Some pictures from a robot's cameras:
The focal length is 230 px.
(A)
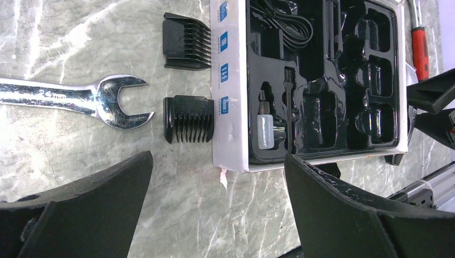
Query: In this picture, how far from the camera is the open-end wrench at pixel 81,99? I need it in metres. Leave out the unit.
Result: 0.180
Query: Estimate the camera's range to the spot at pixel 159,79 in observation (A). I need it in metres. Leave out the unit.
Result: 0.217
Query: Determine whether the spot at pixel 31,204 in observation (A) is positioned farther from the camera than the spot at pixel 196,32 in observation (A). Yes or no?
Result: no
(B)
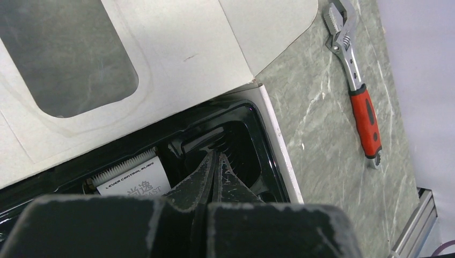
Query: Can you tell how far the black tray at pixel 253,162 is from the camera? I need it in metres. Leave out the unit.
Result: 0.168
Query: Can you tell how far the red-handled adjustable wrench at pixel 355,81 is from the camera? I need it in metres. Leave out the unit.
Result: 0.316
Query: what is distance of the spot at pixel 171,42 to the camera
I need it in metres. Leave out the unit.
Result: 0.132
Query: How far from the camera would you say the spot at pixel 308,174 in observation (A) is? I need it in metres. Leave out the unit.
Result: 0.106
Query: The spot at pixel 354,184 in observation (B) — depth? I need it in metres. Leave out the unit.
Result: 0.336
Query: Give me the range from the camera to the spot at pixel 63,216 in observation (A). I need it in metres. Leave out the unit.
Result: 0.070
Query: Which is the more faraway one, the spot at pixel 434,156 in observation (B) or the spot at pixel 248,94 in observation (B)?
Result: spot at pixel 434,156 in observation (B)
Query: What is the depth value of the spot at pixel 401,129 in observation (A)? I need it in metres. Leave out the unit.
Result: 0.317
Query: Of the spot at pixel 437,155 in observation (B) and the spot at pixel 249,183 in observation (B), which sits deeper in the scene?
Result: spot at pixel 437,155 in observation (B)
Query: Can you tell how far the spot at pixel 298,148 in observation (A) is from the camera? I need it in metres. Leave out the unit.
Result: 0.230
